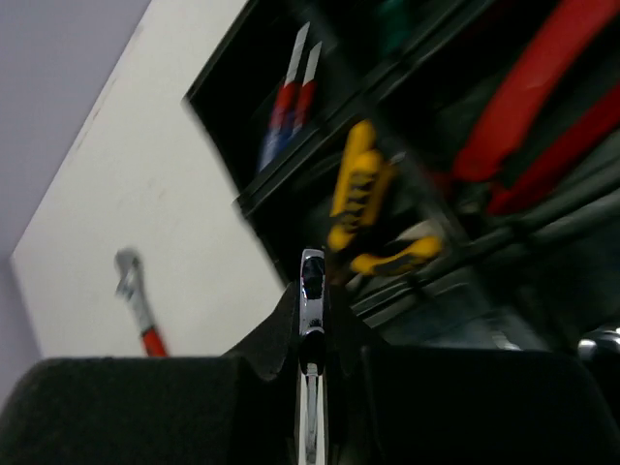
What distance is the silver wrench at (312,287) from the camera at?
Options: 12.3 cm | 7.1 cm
12.3 cm
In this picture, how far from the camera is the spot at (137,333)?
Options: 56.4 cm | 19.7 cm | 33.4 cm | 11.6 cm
56.4 cm
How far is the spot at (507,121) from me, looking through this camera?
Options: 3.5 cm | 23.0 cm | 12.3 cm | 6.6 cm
23.0 cm
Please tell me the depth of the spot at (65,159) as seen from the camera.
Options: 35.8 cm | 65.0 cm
65.0 cm
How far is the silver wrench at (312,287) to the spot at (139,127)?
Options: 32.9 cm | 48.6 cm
48.6 cm
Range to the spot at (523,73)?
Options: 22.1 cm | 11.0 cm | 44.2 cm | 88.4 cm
22.1 cm
